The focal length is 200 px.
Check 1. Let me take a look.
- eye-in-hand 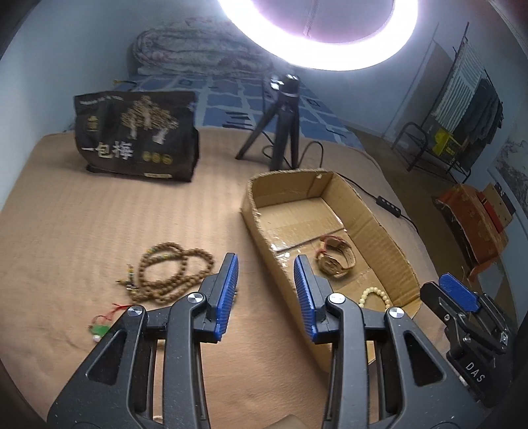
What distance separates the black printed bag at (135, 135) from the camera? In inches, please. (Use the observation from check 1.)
10.0 inches
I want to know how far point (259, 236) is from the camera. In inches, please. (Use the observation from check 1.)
9.4 inches
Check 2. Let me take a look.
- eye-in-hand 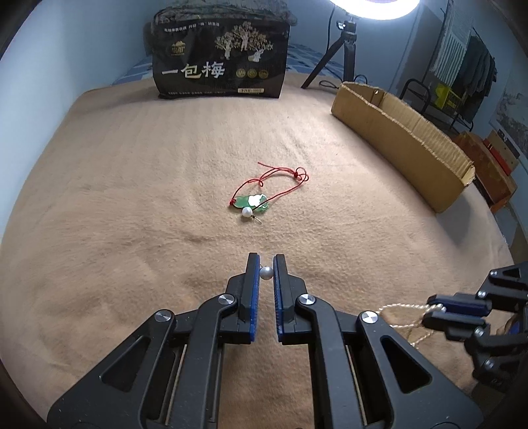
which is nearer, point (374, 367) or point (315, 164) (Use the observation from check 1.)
point (374, 367)
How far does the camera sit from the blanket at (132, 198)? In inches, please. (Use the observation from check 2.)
6.6 inches
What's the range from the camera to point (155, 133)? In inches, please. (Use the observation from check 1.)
10.1 inches
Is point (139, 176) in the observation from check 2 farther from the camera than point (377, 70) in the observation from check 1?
no
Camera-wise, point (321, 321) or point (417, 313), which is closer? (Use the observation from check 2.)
point (321, 321)
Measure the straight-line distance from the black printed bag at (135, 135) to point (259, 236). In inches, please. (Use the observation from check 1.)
9.5 inches
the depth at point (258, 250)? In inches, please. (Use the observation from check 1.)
10.6 inches
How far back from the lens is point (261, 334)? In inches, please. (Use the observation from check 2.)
4.7 inches
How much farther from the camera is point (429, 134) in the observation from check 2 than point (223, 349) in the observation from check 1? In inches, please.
4.5 inches
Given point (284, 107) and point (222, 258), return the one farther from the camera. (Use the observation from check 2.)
point (284, 107)
